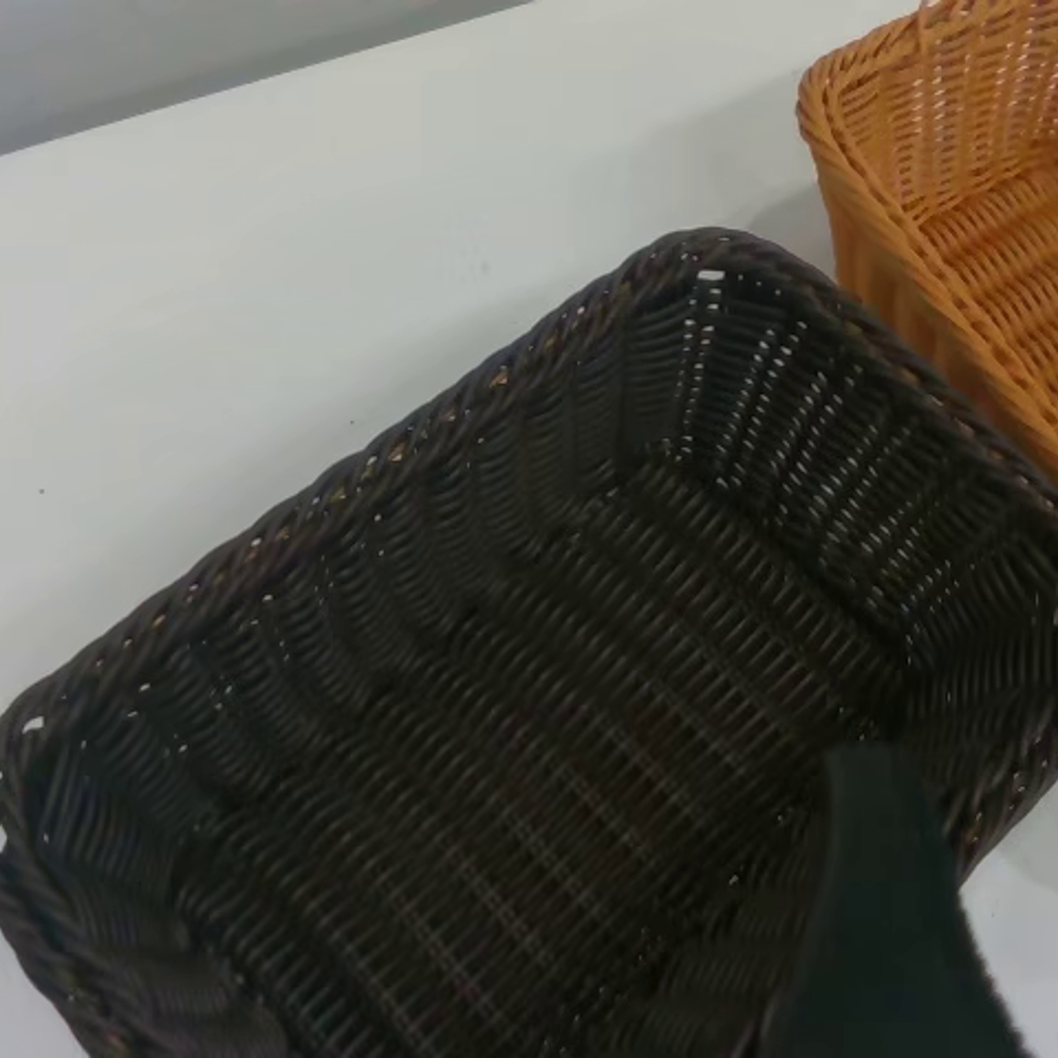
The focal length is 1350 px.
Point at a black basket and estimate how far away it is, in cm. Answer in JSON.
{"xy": [567, 728], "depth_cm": 46.3}
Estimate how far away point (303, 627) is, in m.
0.41
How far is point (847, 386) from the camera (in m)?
0.46
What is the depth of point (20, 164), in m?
0.58
